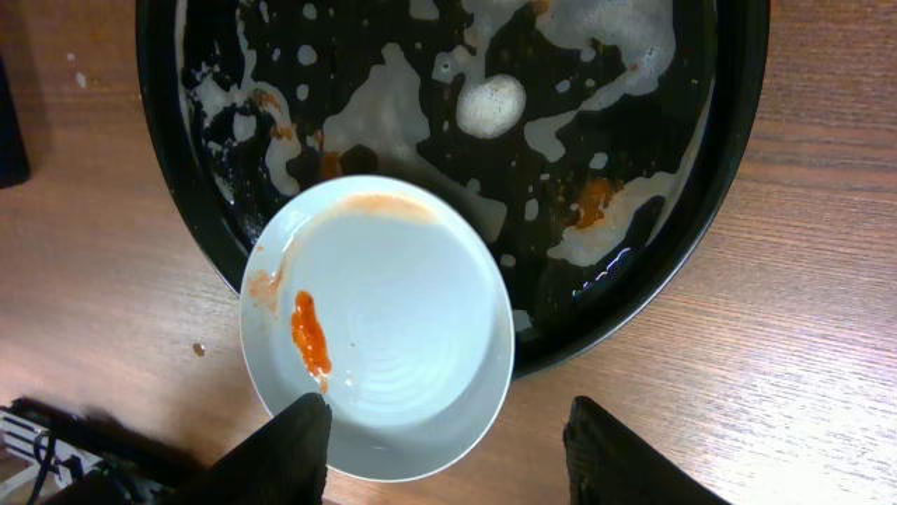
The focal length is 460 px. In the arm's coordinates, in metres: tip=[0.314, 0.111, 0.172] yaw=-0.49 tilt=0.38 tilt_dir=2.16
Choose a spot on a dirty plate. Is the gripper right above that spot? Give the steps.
Dirty plate: at (379, 328)
Going straight down, the gripper lands at: (552, 240)
Error right in the picture ~ -0.104 m
Error up in the picture ~ -0.064 m
Picture right, in the arm's axes = (cos(yaw), sin(yaw)) = (cos(-0.49), sin(-0.49)) = (0.882, -0.471)
Picture up, in the arm's axes = (-sin(yaw), cos(yaw)) = (0.471, 0.882)
Move = error right * picture right + error up * picture up = -0.104 * (0.882, -0.471) + (-0.064) * (0.471, 0.882) = (-0.122, -0.007) m
New position = tip + move = (0.314, 0.111) + (-0.122, -0.007) = (0.192, 0.104) m
Distance to move = sqrt((-0.122)**2 + (-0.007)**2) = 0.122 m
Lined up (within 0.02 m)? 0.122 >= 0.02, so no
